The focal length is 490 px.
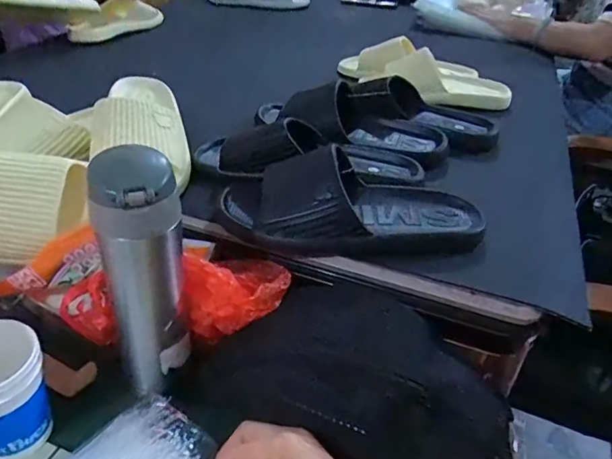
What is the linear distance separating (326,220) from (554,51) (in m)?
0.965

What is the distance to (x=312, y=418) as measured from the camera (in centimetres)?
40.3

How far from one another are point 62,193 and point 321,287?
26.7 centimetres

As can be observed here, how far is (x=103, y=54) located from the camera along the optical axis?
113.4 centimetres

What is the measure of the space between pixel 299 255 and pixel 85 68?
2.995 ft

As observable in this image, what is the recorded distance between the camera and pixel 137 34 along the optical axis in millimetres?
1147

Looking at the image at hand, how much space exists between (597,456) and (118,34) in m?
1.555

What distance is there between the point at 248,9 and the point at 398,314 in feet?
4.386

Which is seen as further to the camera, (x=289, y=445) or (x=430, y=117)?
(x=430, y=117)

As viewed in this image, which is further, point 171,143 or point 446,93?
point 446,93

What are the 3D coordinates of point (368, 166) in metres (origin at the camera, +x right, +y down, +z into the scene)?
(0.077, -0.077, 0.605)

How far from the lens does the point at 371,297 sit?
47.1cm

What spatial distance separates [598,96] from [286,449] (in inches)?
50.52

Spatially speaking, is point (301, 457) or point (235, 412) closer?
point (301, 457)

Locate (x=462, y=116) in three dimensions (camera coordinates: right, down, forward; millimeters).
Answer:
(242, -175, 761)

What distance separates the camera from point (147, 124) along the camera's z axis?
0.545 m

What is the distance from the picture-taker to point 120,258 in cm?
37.3

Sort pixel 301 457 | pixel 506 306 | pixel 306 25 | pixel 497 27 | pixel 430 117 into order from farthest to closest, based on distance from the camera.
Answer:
pixel 306 25, pixel 497 27, pixel 430 117, pixel 506 306, pixel 301 457

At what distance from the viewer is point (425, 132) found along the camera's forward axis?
0.689 meters

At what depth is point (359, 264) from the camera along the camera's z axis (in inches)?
18.96

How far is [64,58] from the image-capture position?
111.5 cm

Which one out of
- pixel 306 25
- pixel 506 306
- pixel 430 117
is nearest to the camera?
pixel 506 306

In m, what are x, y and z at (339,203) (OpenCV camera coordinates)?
(0.032, -0.025, 0.472)
